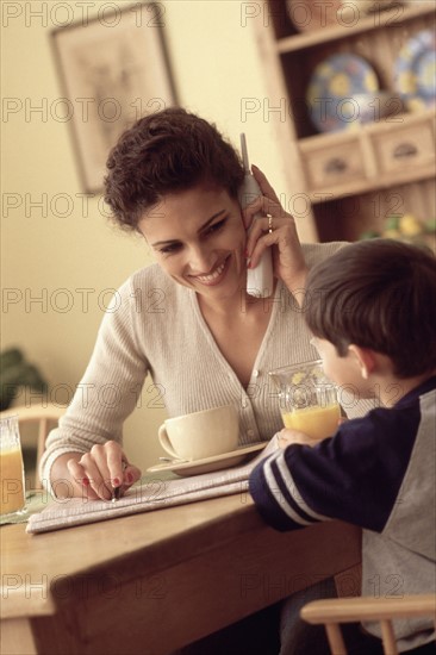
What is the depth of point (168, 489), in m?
1.871
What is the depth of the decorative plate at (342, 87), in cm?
348.1
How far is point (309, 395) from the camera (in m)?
1.974
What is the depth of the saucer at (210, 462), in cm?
197.9
